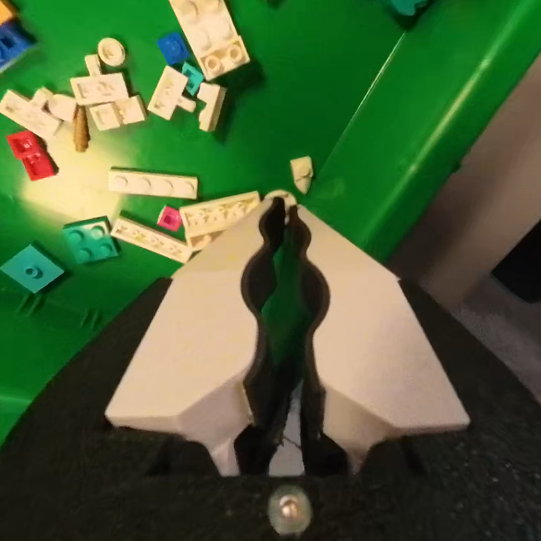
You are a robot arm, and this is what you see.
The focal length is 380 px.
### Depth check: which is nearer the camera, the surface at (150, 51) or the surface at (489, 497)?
the surface at (489, 497)

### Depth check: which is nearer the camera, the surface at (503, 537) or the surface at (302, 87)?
the surface at (503, 537)

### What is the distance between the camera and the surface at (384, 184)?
4.8 inches

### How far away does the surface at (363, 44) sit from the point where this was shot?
5.3 inches

